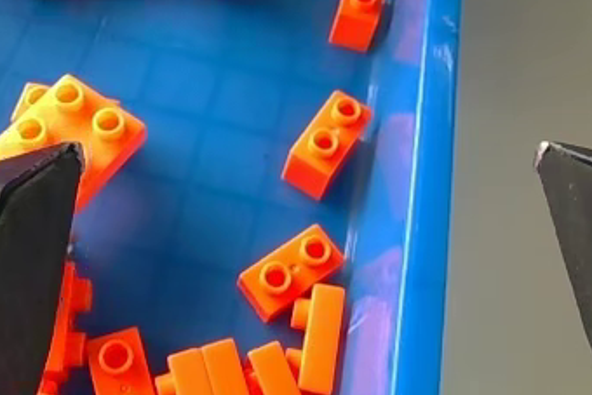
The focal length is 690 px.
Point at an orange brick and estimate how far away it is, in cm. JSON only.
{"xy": [316, 157], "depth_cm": 21.7}
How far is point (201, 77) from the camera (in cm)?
24.8
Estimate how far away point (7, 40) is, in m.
0.246
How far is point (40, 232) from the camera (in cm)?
8.5
